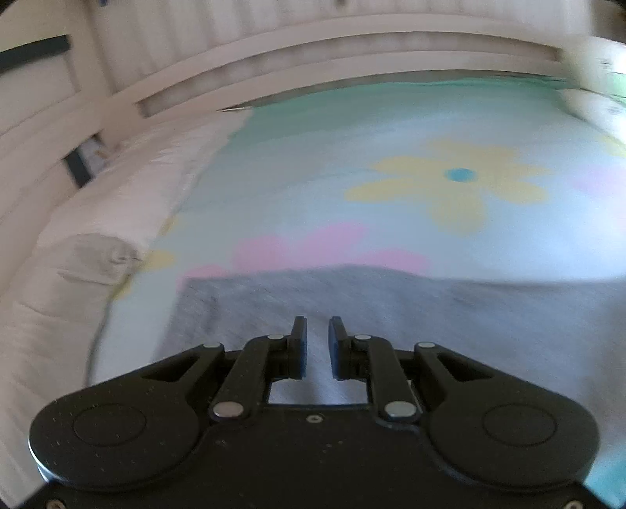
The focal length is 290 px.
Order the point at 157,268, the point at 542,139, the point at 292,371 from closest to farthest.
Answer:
the point at 292,371
the point at 157,268
the point at 542,139

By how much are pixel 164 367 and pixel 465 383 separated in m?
0.085

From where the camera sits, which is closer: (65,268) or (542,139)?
(65,268)

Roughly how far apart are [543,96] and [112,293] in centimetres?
132.0

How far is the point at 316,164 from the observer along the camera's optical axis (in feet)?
1.700

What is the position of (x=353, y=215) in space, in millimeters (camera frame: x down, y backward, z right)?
(-52, -384, 48)

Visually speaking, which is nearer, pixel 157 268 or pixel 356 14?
pixel 157 268

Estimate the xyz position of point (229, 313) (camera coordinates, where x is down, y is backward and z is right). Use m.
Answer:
(0.056, -0.277, -0.086)

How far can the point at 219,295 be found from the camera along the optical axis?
11.66 inches

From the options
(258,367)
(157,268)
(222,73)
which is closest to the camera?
(258,367)

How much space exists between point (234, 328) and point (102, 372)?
192mm

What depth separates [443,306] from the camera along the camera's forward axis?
23.8 cm

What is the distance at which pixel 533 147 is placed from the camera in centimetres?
44.0

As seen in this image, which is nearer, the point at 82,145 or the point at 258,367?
the point at 258,367

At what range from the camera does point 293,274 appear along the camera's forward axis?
29.4 centimetres

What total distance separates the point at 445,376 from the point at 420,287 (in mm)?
197

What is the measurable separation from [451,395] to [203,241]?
40.8 centimetres

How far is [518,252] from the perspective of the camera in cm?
27.5

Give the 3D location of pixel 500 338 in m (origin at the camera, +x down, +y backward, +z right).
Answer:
(0.069, -0.201, 0.152)

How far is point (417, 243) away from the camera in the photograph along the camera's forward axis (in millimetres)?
320

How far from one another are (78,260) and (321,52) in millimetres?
955

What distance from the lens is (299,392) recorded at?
0.642ft

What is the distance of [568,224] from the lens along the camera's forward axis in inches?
11.18
